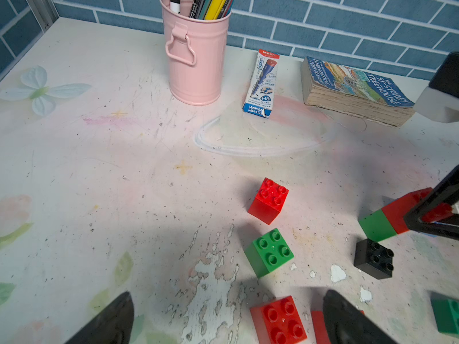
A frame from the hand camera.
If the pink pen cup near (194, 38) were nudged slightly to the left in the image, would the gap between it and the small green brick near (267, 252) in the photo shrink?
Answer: no
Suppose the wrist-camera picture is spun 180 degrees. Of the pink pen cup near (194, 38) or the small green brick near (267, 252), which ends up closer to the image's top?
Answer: the small green brick
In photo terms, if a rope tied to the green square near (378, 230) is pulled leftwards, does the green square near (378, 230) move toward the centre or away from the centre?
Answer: toward the centre
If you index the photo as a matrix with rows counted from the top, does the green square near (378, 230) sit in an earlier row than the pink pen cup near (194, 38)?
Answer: no
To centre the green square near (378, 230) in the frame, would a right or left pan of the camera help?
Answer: right
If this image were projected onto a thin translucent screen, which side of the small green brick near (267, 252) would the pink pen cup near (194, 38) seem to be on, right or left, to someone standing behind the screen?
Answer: right
